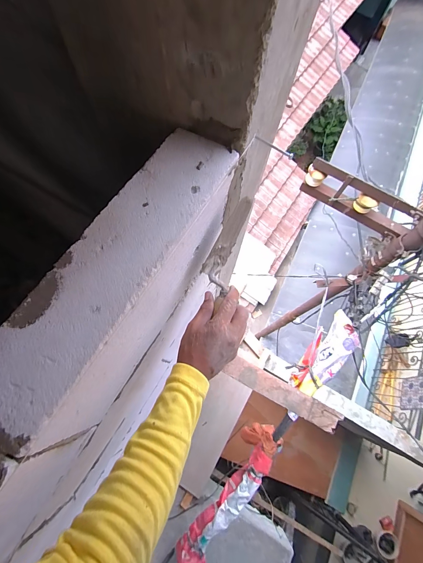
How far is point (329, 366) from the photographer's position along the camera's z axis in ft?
4.682

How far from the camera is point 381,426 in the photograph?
219.5 centimetres

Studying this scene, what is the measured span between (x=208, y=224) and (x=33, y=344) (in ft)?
0.875

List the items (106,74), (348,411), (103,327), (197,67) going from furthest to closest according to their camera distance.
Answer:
(348,411) > (106,74) > (197,67) > (103,327)

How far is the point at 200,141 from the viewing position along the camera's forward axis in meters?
0.360

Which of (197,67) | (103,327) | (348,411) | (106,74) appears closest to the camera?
(103,327)

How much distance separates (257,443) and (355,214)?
1465 millimetres

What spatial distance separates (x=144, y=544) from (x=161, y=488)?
4.4cm

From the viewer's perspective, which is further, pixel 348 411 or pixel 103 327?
pixel 348 411

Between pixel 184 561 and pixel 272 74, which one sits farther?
pixel 184 561

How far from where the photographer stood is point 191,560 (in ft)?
5.059

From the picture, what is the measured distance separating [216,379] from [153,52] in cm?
231.9

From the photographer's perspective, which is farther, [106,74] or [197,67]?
[106,74]

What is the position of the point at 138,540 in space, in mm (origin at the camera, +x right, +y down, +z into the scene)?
(-69, 248, 247)

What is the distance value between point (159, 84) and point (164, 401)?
0.419 m

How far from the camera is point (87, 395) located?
0.979 ft

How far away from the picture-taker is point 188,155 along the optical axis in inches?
13.82

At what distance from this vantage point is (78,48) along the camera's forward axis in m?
0.350

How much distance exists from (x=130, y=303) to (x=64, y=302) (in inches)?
2.69

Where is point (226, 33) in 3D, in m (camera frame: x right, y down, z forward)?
(0.014, -0.240, 0.251)

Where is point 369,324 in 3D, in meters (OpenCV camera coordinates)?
(0.972, 0.261, 1.588)

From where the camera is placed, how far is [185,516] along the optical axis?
6.083ft

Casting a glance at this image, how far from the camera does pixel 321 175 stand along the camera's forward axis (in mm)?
1387
